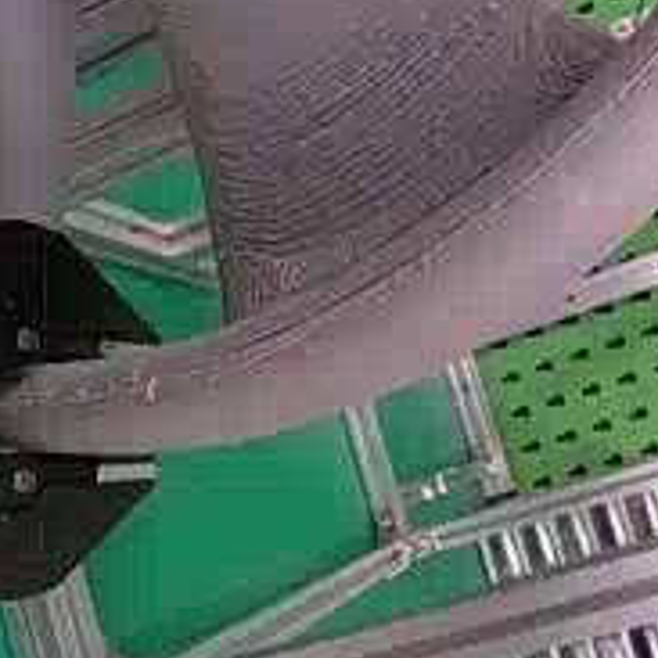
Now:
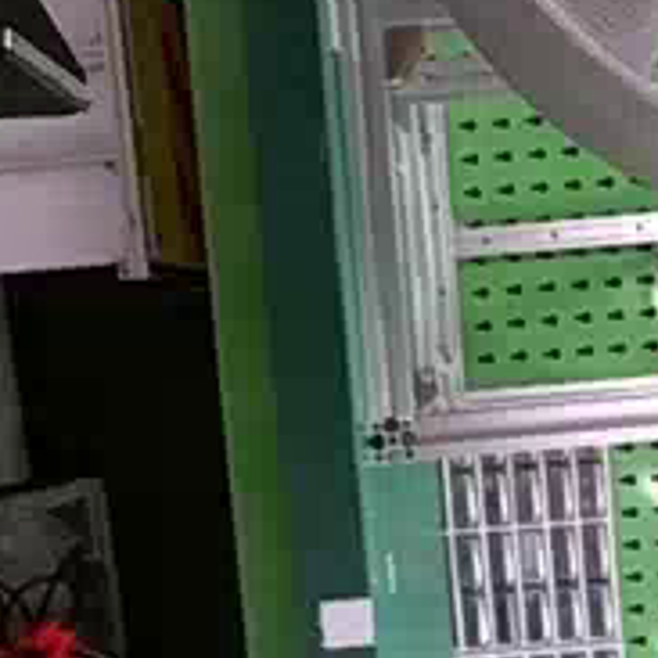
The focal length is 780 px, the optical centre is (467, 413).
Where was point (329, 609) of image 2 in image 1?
out of view
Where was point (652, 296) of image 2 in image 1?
out of view
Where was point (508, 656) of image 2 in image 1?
out of view
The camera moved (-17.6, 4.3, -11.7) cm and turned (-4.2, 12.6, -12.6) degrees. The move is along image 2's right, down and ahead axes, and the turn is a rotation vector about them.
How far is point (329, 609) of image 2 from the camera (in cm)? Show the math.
Match in image 1: out of view, so can't triangulate
Depth ~ 30.6 cm
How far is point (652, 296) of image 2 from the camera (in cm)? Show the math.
Match in image 1: out of view, so can't triangulate
Depth ~ 117.1 cm
